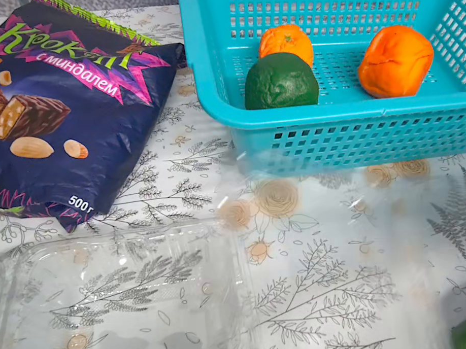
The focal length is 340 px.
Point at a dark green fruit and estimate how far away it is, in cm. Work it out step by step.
Pixel: (283, 84)
Edges: (246, 82), (315, 77)
Size in pixels = sqrt((315 - 246)^2 + (82 - 77)^2) = 69 px
Actual size: about 6.3 cm
Distance = focal length * actual size / size in pixels = 340 * 6.3 / 69 = 31.0 cm
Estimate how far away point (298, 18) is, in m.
0.410
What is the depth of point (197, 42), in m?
0.250
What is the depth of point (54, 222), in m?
0.272
